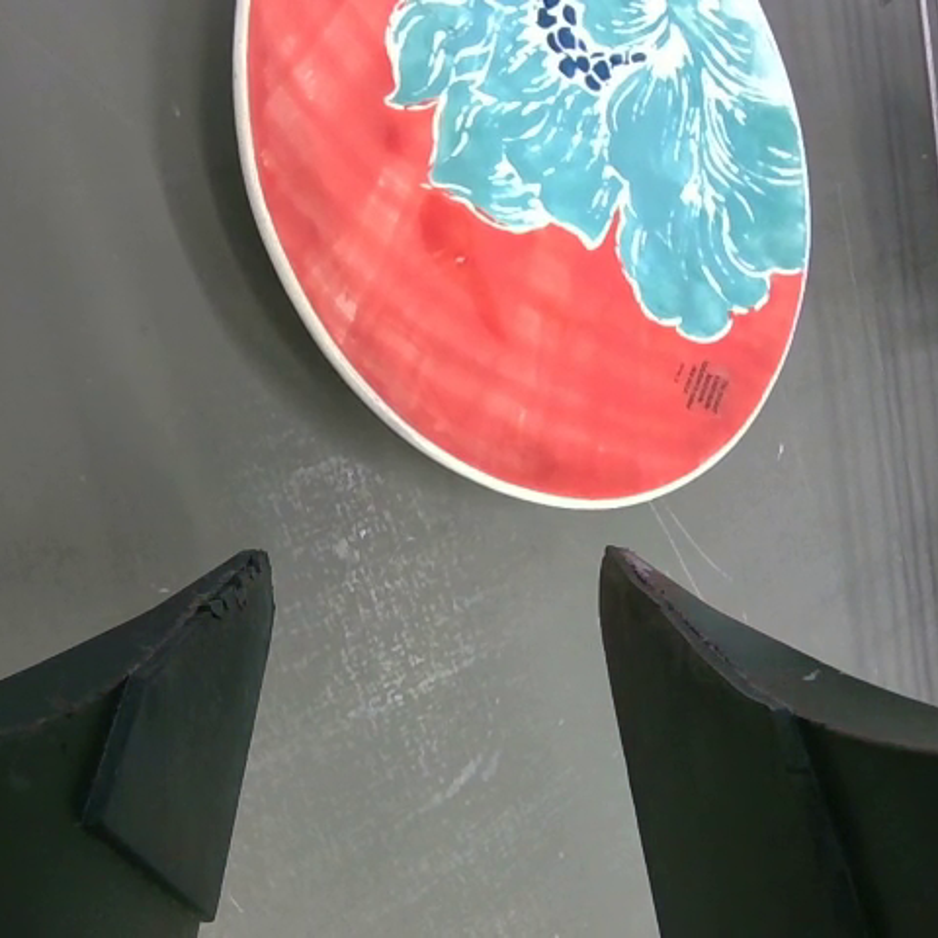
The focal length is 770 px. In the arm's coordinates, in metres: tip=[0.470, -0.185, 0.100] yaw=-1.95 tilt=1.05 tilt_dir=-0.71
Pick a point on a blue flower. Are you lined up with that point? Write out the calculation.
Blue flower: at (585, 116)
Where the gripper would land if lowered straight down: (303, 558)
Offset right in the image ≈ 0.090 m
Offset up in the image ≈ 0.147 m
Image right, in the arm's axes = (cos(yaw), sin(yaw)) = (cos(-1.95), sin(-1.95)) = (-0.370, -0.929)
Image up, in the arm's axes = (-sin(yaw), cos(yaw)) = (0.929, -0.370)
Move = offset right × image right + offset up × image up = 0.090 × (-0.370, -0.929) + 0.147 × (0.929, -0.370) = (0.103, -0.138) m
Target = tip + move = (0.470, -0.185) + (0.103, -0.138) = (0.573, -0.323) m
Length of the move = √(0.103² + (-0.138)²) = 0.172 m
Lined up (within 0.02 m)? 0.172 ≥ 0.02, so no
